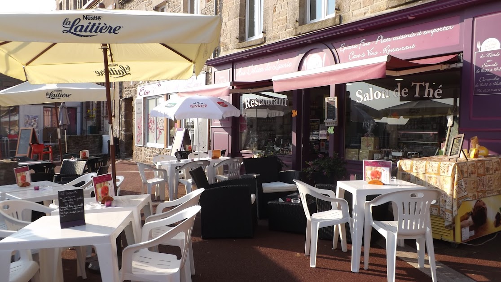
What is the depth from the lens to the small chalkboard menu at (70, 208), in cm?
283.2
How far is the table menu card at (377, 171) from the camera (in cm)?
462.9
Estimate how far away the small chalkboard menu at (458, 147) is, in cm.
521.1
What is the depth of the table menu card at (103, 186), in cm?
358.4
